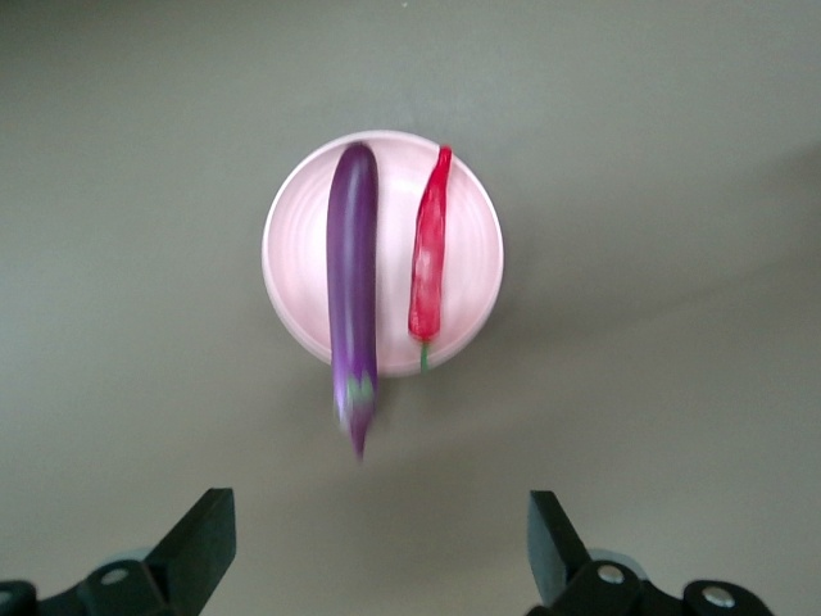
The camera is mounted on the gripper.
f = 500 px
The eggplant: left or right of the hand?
Left.
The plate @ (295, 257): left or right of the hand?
Left.
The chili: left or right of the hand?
Right.
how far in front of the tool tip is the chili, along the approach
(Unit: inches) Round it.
About 9 inches, forward only.
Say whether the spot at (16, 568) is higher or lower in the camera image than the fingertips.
The spot at (16, 568) is lower in the camera image.
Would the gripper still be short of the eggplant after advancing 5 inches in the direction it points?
yep
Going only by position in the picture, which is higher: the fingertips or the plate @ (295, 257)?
The plate @ (295, 257) is higher in the picture.
